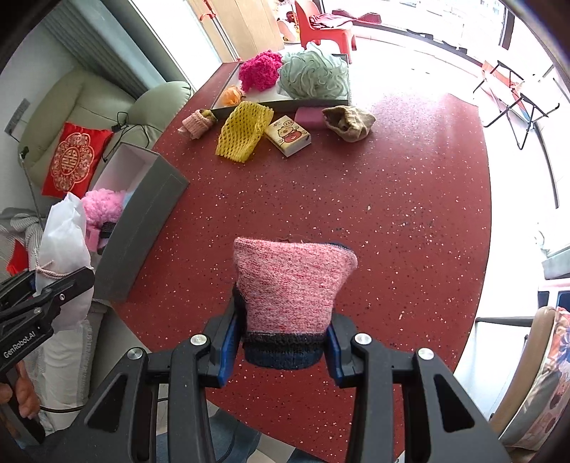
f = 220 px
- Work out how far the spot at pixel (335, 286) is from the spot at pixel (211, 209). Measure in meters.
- about 0.314 m
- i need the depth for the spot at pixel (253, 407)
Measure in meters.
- about 0.252 m
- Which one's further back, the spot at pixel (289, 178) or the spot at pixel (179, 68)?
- the spot at pixel (179, 68)
